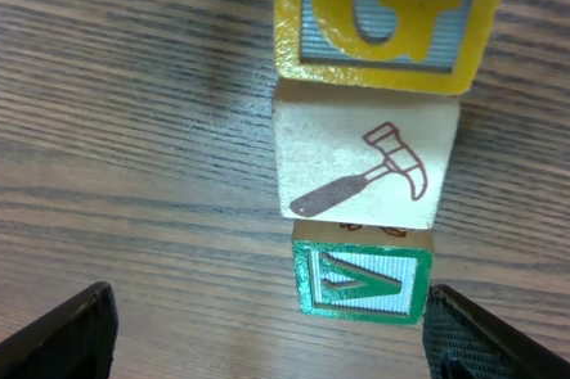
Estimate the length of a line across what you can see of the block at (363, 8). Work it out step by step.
Real size ≈ 2.9 cm
Edges: (275, 8), (496, 8)
Size in pixels = 496 - 275 = 221 px
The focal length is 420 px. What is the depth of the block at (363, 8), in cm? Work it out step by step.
Depth = focal length · real size / size in pixels = 420 · 2.9 / 221 = 5.5 cm
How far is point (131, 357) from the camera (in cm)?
22.4
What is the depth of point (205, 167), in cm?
12.4
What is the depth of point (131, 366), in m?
0.234
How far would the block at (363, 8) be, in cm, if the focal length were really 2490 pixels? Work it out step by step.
Depth = focal length · real size / size in pixels = 2490 · 2.9 / 221 = 32.7 cm
